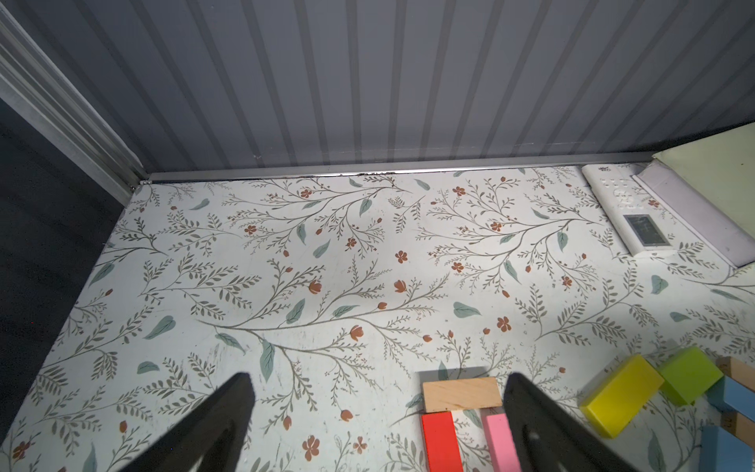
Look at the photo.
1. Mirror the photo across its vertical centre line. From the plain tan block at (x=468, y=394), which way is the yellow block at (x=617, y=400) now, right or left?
left
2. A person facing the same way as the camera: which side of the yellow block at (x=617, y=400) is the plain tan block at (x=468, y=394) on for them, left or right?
left
